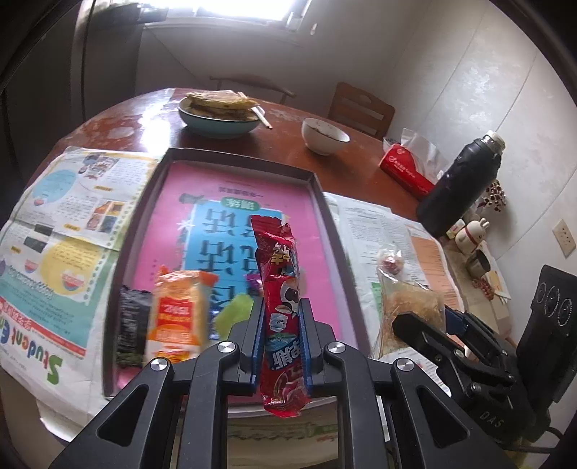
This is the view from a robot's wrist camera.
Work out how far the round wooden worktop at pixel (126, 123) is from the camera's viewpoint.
34.5 cm
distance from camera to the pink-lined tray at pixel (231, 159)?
30.0 cm
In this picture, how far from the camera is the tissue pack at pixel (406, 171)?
52.6 cm
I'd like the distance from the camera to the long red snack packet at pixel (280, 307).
10.9 cm
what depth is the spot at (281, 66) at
97.2 cm
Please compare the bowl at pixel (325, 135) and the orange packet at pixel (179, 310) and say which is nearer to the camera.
the orange packet
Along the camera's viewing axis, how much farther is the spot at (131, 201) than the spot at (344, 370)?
17.1 cm
